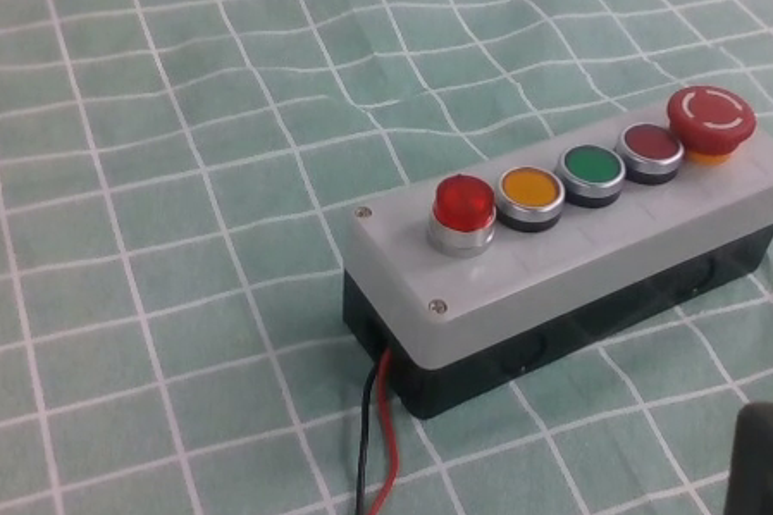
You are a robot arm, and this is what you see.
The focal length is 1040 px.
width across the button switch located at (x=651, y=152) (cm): 3
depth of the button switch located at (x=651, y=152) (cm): 45
